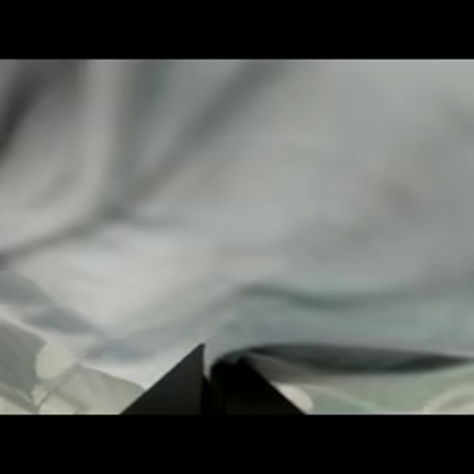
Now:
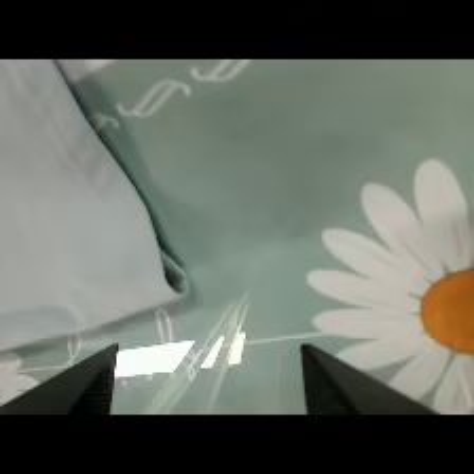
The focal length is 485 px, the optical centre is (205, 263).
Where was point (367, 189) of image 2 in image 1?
out of view
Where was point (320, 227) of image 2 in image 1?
out of view
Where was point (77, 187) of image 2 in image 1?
out of view
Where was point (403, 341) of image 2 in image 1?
out of view
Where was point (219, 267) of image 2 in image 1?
out of view
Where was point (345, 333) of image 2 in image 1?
out of view
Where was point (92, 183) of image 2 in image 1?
out of view
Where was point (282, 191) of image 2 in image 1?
out of view
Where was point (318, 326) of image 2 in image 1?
out of view
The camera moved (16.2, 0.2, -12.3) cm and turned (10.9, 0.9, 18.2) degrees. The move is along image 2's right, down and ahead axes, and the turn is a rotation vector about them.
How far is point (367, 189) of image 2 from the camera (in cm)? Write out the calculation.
Match in image 1: out of view, so can't triangulate
Estimated depth ≈ 17.5 cm
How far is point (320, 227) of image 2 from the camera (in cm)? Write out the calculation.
Match in image 1: out of view, so can't triangulate
Estimated depth ≈ 18.8 cm
